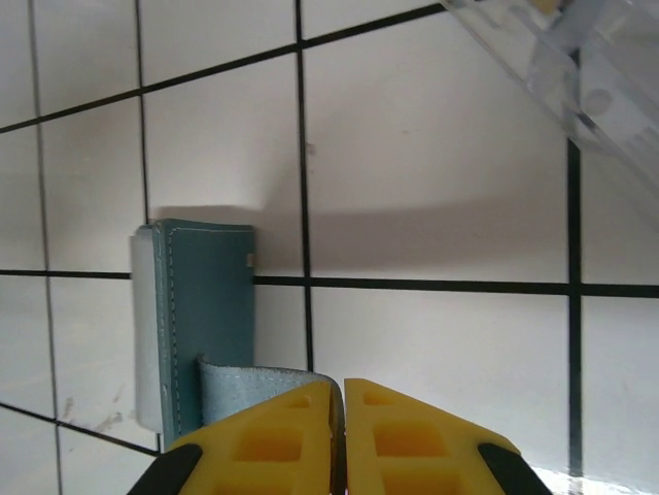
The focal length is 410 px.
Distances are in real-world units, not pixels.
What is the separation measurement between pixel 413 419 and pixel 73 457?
0.286 metres

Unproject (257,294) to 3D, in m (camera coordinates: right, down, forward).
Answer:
(-0.033, 0.020, 0.187)

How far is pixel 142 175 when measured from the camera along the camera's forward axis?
21.9cm

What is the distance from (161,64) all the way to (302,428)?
0.675 ft

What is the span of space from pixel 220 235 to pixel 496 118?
0.109 meters

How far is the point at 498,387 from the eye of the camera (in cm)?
14.2

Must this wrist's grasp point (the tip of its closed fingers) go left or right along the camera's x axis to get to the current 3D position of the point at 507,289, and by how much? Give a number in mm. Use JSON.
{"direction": "right", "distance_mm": 59}

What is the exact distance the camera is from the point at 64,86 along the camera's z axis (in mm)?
248

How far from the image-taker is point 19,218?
279 mm

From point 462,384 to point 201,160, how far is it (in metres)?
0.154

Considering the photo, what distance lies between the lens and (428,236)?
0.150 metres

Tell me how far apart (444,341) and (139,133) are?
0.188 m

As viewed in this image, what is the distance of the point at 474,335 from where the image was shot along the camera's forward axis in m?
0.145

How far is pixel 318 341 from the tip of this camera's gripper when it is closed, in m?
0.081

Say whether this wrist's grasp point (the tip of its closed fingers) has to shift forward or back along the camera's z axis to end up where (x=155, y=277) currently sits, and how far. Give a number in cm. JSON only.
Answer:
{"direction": "forward", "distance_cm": 3.7}

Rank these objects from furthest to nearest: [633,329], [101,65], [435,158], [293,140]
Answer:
1. [101,65]
2. [293,140]
3. [435,158]
4. [633,329]

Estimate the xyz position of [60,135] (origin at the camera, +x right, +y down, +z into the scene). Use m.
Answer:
(-0.168, -0.073, 0.252)

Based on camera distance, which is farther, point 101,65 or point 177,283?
point 101,65

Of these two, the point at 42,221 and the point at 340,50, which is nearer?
the point at 340,50

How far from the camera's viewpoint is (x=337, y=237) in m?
0.168

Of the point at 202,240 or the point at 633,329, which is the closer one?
the point at 633,329

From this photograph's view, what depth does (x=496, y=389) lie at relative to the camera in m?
0.142

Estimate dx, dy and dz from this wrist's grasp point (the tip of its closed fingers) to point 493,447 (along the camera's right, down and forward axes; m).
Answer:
(0.023, -0.005, -0.032)

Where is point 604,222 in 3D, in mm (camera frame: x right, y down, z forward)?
(85, -9, 125)

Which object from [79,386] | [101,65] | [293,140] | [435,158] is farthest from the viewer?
[79,386]

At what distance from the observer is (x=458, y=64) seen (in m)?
0.142

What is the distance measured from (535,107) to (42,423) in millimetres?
346
